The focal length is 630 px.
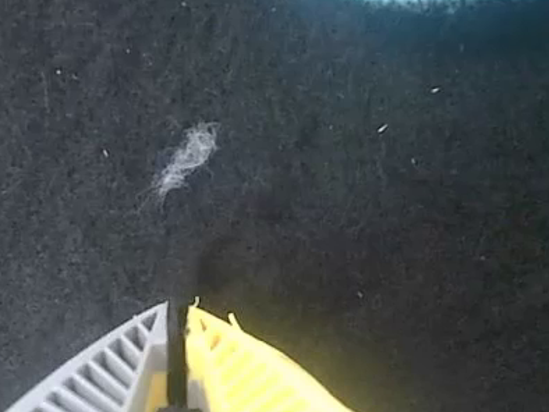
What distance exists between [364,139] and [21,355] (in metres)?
0.089

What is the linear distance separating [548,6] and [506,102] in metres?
0.023

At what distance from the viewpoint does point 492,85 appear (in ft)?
0.465

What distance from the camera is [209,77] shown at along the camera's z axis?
0.142 m

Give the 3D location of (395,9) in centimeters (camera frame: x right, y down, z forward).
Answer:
(2.6, -4.3, 14.3)

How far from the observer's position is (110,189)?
0.458 feet

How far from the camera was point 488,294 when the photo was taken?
13.8 centimetres

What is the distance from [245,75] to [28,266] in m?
0.064

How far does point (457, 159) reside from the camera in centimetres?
14.0

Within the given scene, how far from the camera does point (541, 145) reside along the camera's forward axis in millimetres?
140

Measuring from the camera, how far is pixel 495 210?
0.139 meters

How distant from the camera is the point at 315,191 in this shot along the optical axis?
5.52 inches

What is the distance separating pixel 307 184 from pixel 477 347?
5.0 cm

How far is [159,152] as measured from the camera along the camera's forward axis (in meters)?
0.140

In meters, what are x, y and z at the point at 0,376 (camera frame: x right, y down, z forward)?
(-0.060, 0.038, 0.136)

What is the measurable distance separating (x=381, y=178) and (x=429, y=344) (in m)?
0.037

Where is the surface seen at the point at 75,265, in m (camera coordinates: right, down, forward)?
(-0.044, 0.013, 0.138)

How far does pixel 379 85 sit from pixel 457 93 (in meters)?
0.017
